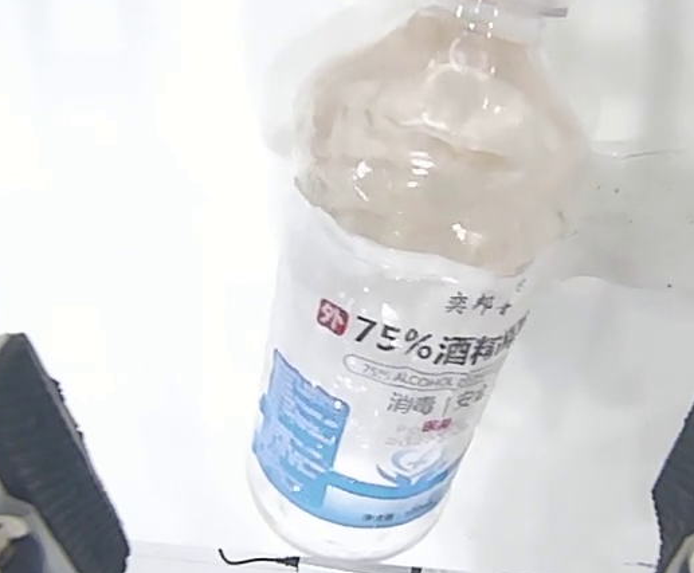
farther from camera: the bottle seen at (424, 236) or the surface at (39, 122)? surface at (39, 122)
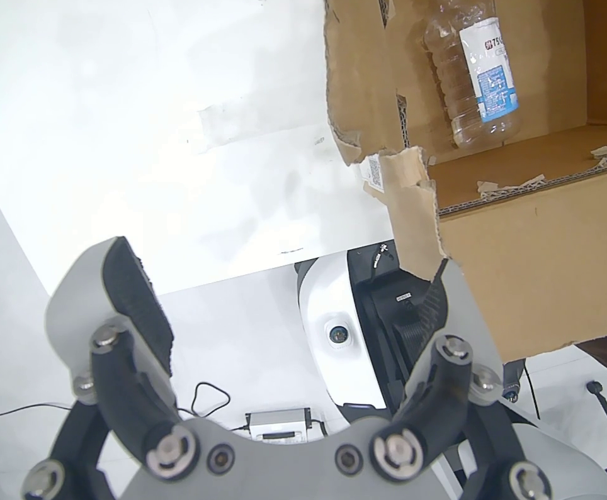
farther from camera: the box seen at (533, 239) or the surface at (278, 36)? surface at (278, 36)
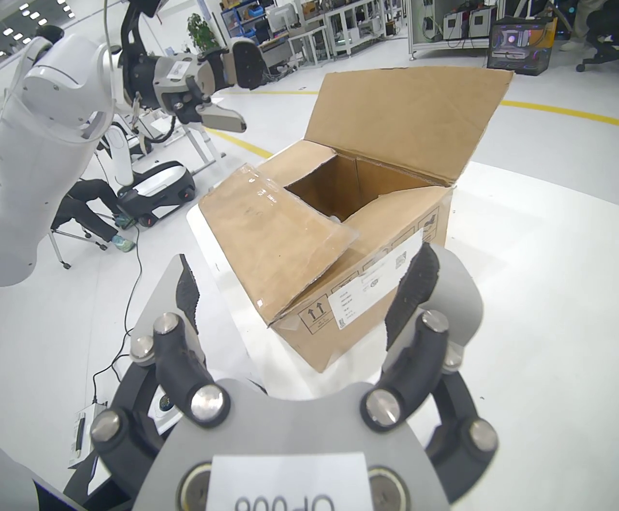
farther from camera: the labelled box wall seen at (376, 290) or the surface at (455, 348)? labelled box wall seen at (376, 290)
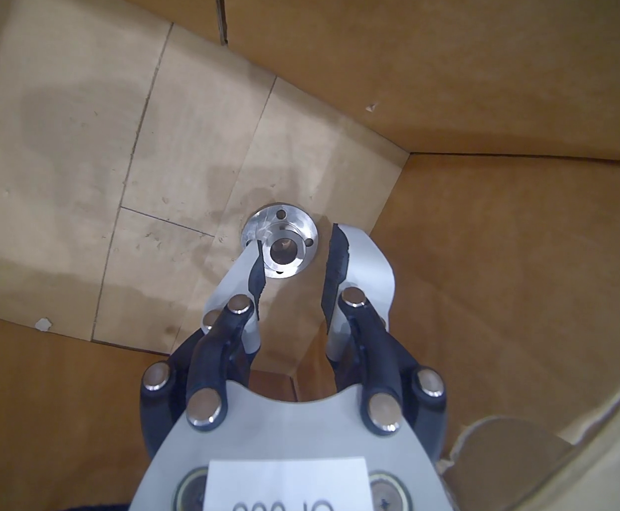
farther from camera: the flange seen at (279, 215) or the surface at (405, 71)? flange seen at (279, 215)
